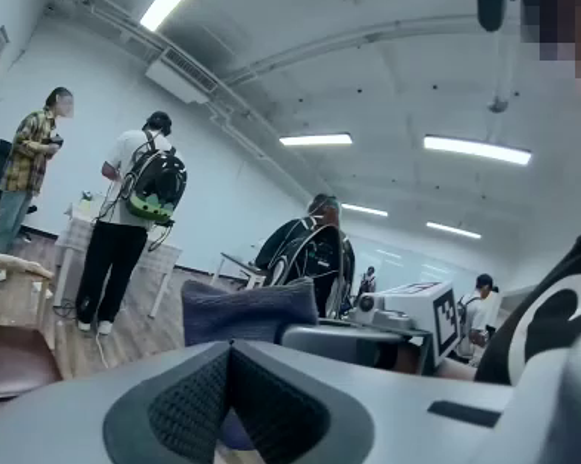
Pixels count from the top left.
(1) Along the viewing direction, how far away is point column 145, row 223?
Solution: That's 129.0 centimeters.
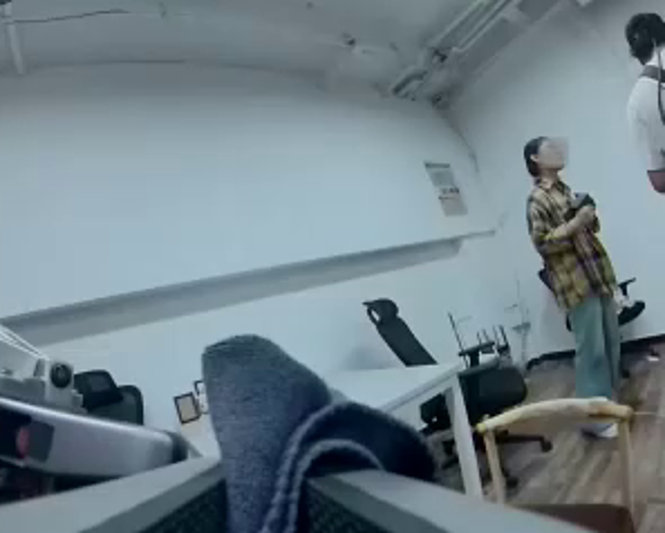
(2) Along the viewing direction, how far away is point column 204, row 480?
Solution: That's 7.2 centimeters.
